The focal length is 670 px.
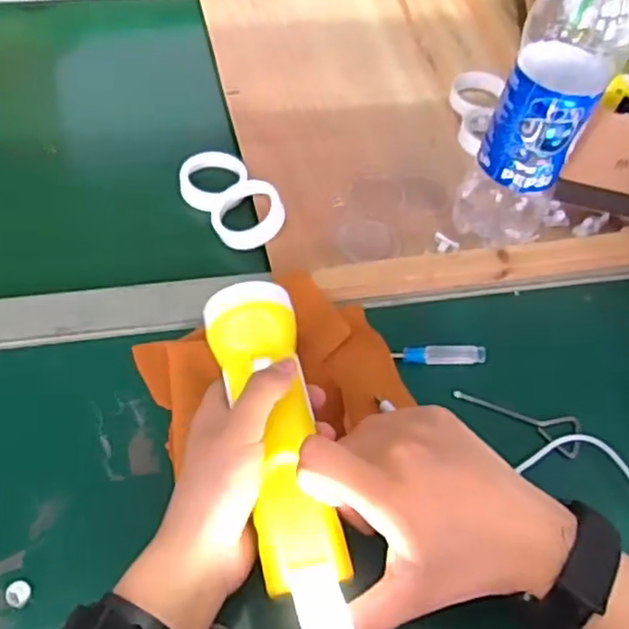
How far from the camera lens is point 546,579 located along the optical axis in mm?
300

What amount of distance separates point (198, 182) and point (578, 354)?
31.7cm

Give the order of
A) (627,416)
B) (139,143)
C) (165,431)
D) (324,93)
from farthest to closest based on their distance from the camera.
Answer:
(139,143), (324,93), (627,416), (165,431)

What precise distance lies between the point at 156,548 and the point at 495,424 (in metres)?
0.23

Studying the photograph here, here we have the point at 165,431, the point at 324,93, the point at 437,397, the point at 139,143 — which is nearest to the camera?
the point at 165,431

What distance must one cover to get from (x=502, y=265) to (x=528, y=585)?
250 millimetres

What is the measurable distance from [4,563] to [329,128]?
16.63 inches

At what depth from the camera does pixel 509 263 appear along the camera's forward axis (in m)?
0.49

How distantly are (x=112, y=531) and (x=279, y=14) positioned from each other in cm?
55.5

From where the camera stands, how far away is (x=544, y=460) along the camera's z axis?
1.397ft

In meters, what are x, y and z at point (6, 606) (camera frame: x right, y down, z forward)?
(-0.159, 0.150, 0.332)

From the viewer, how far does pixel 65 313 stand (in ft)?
1.46

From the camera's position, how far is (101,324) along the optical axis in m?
0.45

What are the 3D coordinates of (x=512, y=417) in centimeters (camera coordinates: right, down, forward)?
(12.4, 6.5, 43.9)

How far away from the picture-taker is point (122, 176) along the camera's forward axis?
2.737 feet

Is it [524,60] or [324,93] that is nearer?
[524,60]

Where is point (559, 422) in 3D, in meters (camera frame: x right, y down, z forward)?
(0.152, 0.068, 0.437)

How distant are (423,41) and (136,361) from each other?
46.7 centimetres

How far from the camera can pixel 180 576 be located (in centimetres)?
29.8

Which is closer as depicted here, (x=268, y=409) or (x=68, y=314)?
(x=268, y=409)

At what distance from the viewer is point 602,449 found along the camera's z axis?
42.4 cm

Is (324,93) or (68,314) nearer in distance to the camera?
(68,314)

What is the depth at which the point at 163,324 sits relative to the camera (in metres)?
0.45
